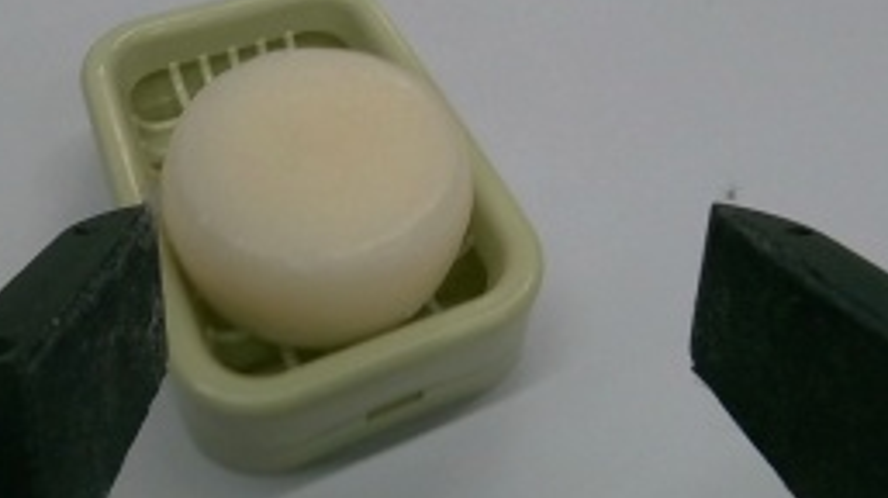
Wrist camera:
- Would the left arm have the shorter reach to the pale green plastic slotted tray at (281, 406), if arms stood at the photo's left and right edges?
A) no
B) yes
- B)
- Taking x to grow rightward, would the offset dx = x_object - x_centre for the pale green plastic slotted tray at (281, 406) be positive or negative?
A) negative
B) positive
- A)
